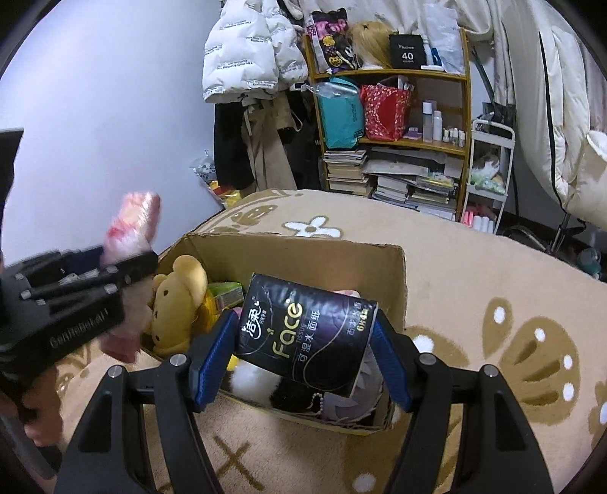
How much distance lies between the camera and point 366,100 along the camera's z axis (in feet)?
2.678

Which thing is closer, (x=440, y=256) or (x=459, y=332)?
(x=459, y=332)

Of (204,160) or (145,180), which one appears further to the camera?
(204,160)

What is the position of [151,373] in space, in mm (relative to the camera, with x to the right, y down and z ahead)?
(-58, 46, 66)

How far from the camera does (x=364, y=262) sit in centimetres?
20.5

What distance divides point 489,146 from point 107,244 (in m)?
1.281

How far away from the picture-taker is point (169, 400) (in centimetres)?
5.2

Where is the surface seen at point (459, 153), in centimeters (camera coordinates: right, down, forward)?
(63.7, -39.8, 73.5)

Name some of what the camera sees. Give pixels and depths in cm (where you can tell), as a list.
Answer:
- white cart [489, 171]: 70.0 cm
- white jacket [242, 53]
- box [296, 247]: 21.9 cm
- black-and-white plush [262, 384]
- wooden shelf [436, 146]: 79.4 cm
- beige patterned carpet [474, 274]: 28.0 cm

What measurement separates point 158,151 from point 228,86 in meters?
0.543

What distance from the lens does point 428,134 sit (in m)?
0.832

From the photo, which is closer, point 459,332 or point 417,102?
point 459,332

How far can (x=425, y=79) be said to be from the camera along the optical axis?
764mm

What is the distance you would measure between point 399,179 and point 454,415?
1.009 m

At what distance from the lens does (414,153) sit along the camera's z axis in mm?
897

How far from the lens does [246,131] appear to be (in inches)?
38.14

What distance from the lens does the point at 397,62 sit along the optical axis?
2.149 ft

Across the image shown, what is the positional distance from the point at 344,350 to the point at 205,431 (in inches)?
8.23
